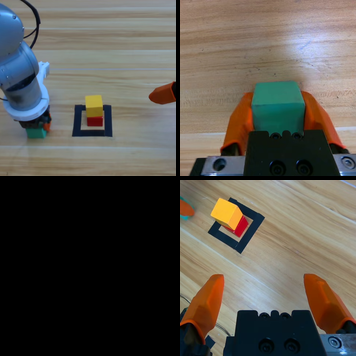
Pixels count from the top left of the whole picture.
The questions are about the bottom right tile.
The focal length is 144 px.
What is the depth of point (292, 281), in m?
0.315
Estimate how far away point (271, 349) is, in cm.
6.7
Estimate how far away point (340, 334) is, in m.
0.076
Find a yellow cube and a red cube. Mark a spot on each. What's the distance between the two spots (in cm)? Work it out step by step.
Yellow cube: at (225, 213), depth ≈ 26.3 cm
Red cube: at (241, 225), depth ≈ 30.8 cm
Offset in the image plane ≈ 2.4 cm
Depth offset = 30.8 - 26.3 = 4.5 cm
Straight-line distance = sqrt(offset in the image plane^2 + depth offset^2) = sqrt(2.4^2 + 4.5^2) = 5.1 cm
